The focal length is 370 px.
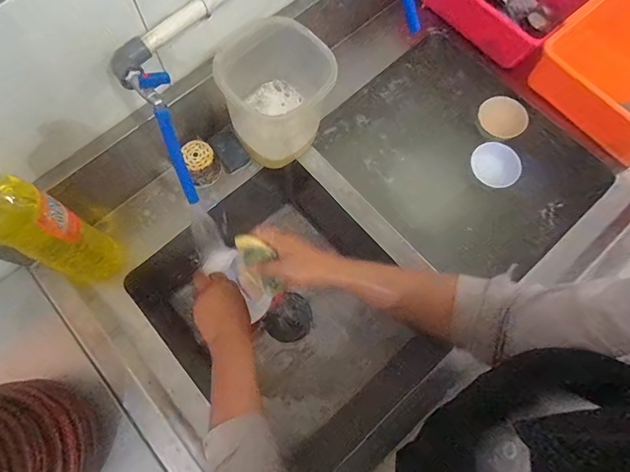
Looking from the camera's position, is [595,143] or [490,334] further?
[595,143]

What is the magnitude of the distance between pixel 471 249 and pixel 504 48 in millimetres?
394

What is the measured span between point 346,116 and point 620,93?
548 mm

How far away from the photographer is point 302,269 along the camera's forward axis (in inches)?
20.15

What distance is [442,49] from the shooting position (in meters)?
0.81

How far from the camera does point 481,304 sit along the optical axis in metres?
0.46

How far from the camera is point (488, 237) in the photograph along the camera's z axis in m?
0.72

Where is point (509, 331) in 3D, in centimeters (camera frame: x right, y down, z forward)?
(21.4, 10.6, 43.5)

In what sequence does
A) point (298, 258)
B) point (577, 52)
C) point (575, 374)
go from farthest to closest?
point (577, 52) → point (298, 258) → point (575, 374)

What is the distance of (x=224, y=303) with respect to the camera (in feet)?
1.73

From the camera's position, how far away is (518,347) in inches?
16.81

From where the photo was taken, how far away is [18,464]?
39.6 centimetres

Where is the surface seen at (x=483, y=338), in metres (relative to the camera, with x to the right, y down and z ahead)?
(0.194, 0.121, 0.454)

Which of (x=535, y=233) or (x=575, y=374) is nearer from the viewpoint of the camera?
(x=575, y=374)

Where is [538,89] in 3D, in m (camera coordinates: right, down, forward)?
(0.424, -0.283, 0.757)

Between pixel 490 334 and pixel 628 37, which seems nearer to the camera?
pixel 490 334

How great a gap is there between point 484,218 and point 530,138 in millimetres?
187

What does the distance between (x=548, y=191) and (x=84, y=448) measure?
0.90m

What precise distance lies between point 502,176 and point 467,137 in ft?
0.34

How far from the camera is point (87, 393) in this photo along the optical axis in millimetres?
542

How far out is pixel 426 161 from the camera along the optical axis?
30.07 inches

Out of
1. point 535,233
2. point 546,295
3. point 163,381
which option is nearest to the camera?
point 546,295

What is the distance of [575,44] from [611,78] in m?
0.10
